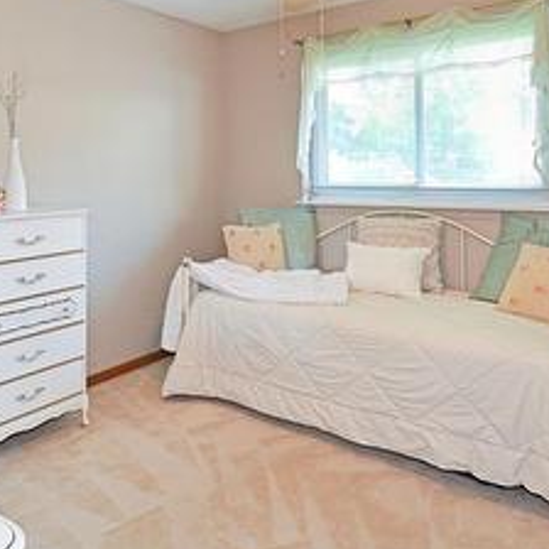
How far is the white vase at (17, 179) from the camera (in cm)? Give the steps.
Endpoints: (13, 136), (18, 212)
Real size ≈ 36.1 cm
Size in the image = sqrt((18 - 13)^2 + (212 - 136)^2) = 76 px
Focal length ≈ 560 px
Depth = focal length * real size / size in the image = 560 * 36.1 / 76 = 266.0 cm
